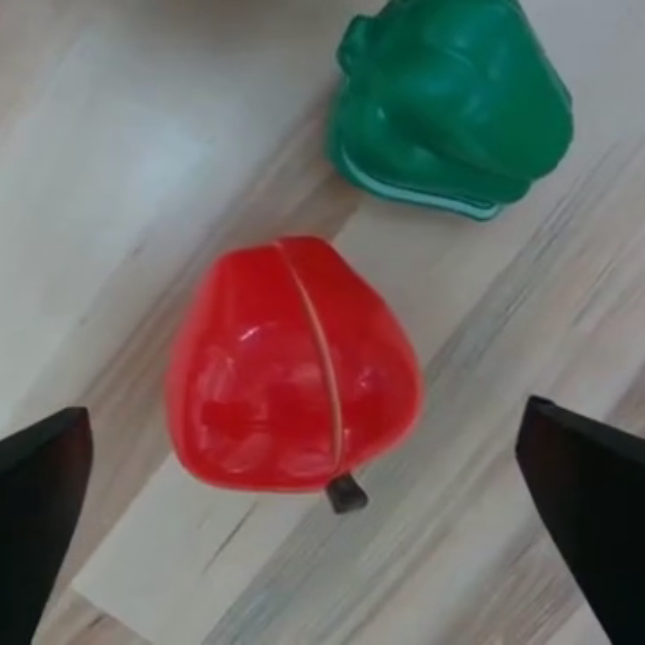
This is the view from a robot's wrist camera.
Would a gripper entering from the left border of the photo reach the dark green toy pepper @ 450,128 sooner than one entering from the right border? no
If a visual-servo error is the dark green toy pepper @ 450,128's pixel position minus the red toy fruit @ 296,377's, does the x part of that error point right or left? right
